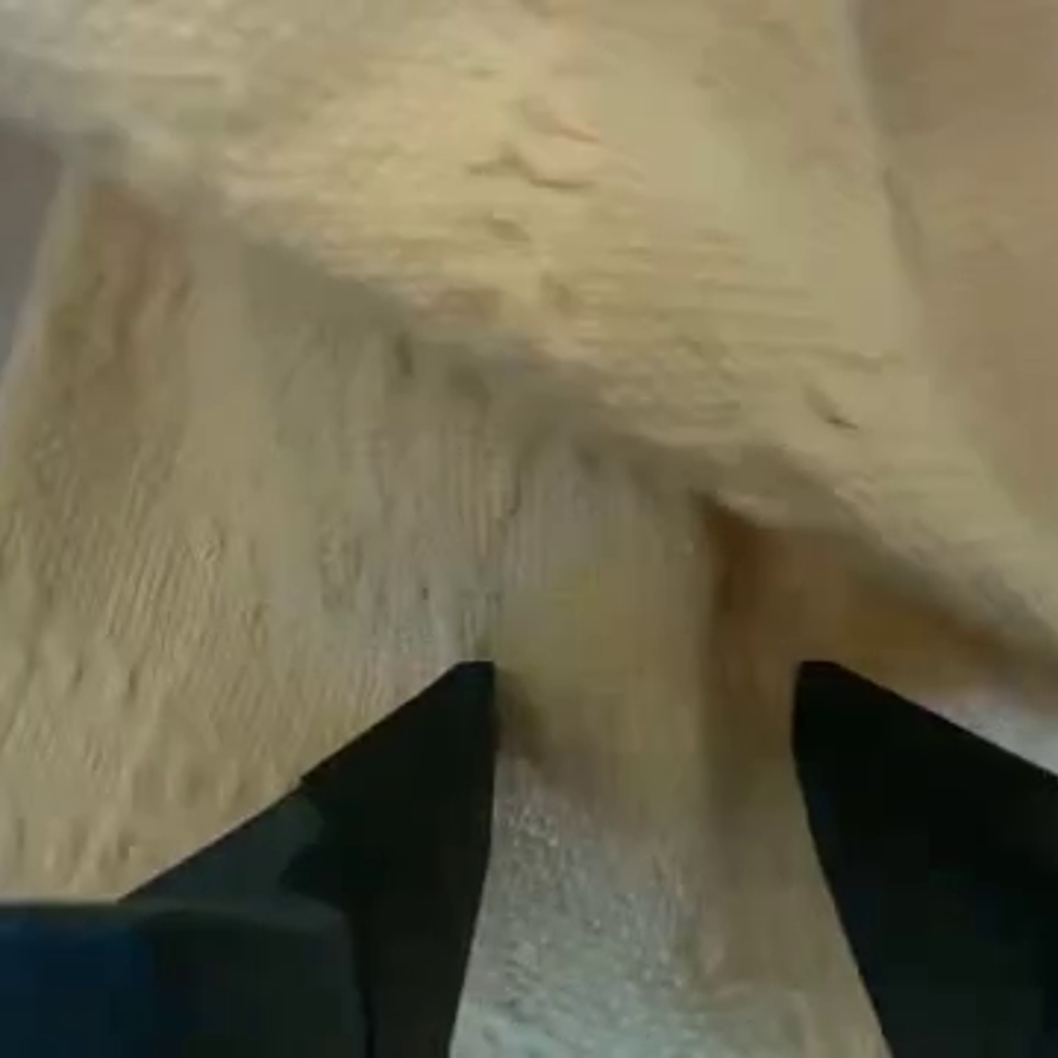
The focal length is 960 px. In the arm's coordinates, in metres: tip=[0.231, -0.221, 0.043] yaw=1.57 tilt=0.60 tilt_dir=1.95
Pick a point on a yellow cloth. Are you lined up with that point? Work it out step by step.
Yellow cloth: at (612, 636)
Going straight down, the gripper lands at: (648, 704)
Error right in the image ≈ -0.005 m
Error up in the image ≈ 0.009 m
Image right, in the arm's axes = (cos(yaw), sin(yaw)) = (cos(1.57), sin(1.57)) = (0.001, 1.000)
Image up, in the arm's axes = (-sin(yaw), cos(yaw)) = (-1.000, 0.001)
Move = error right × image right + error up × image up = -0.005 × (0.001, 1.000) + 0.009 × (-1.000, 0.001) = (-0.009, -0.005) m
Target = tip + move = (0.231, -0.221) + (-0.009, -0.005) = (0.222, -0.226) m
Length of the move = √((-0.009)² + (-0.005)²) = 0.010 m
Lined up (within 0.02 m)? 0.010 < 0.02, so yes
